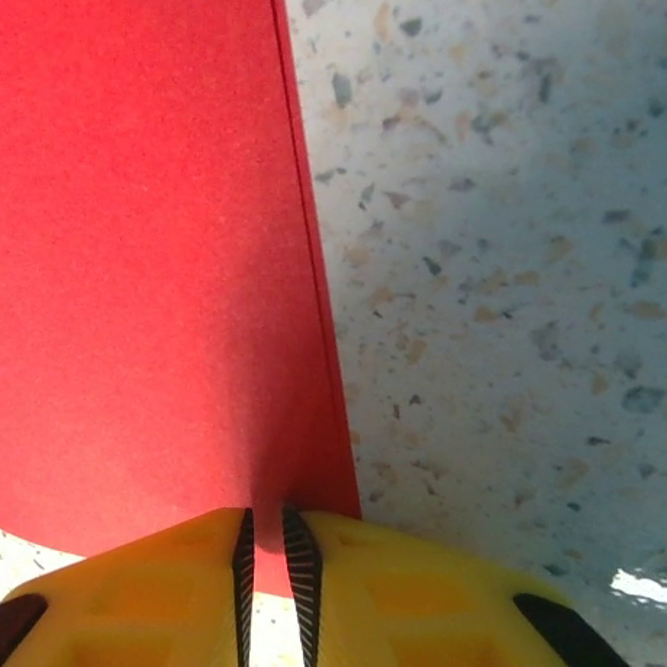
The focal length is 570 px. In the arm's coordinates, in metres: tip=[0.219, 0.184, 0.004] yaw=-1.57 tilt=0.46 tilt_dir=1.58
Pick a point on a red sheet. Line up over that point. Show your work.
Red sheet: at (65, 152)
Spot straight below the gripper: (278, 533)
Gap right in the image ~ -0.033 m
Gap up in the image ~ 0.059 m
Image right, in the arm's axes = (cos(yaw), sin(yaw)) = (cos(-1.57), sin(-1.57)) = (0.001, -1.000)
Image up, in the arm's axes = (-sin(yaw), cos(yaw)) = (1.000, 0.001)
Move = gap right * image right + gap up * image up = -0.033 * (0.001, -1.000) + 0.059 * (1.000, 0.001) = (0.059, 0.033) m
Goal = tip + move = (0.219, 0.184) + (0.059, 0.033) = (0.278, 0.217) m
Length of the move = sqrt(0.059**2 + 0.033**2) = 0.068 m
Lined up before moving (within 0.02 m)? 0.068 >= 0.02, so no
